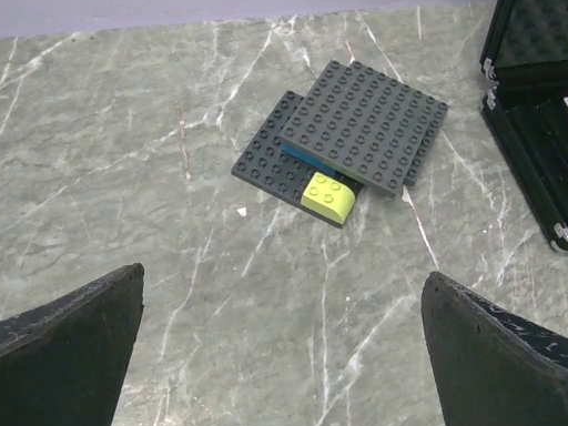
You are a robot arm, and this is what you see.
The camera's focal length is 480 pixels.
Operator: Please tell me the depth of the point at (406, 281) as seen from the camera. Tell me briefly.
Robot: Maybe 18.5 inches.
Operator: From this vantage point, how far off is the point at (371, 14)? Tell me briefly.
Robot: Maybe 25.3 inches.
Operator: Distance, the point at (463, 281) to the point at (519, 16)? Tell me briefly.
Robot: Somewhere around 11.9 inches.
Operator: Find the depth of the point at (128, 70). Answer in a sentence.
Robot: That's 21.9 inches.
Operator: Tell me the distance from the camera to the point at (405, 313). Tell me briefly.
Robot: Maybe 17.9 inches.
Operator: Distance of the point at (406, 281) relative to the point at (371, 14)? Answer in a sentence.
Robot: I'd say 14.8 inches.
